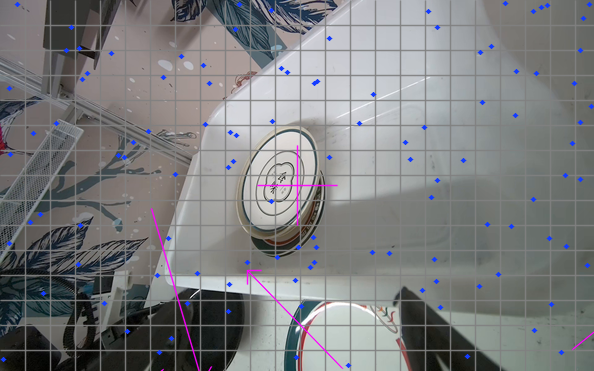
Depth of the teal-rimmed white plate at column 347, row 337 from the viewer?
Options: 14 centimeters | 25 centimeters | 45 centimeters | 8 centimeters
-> 25 centimeters
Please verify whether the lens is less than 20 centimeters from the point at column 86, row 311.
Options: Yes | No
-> No
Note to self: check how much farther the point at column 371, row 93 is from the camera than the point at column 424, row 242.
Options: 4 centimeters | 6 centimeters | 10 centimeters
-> 10 centimeters
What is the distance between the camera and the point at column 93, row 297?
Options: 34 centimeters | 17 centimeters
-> 34 centimeters
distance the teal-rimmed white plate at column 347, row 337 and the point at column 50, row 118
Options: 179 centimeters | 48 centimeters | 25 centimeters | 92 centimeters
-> 92 centimeters
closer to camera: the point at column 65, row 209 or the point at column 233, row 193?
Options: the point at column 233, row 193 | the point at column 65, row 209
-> the point at column 233, row 193
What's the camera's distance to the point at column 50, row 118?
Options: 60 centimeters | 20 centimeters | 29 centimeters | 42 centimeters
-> 60 centimeters
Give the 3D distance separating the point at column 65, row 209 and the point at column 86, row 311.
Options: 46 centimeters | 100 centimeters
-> 46 centimeters
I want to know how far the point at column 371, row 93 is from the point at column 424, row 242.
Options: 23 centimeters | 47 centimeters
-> 23 centimeters
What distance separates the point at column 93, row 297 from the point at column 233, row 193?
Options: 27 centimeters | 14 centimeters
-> 27 centimeters
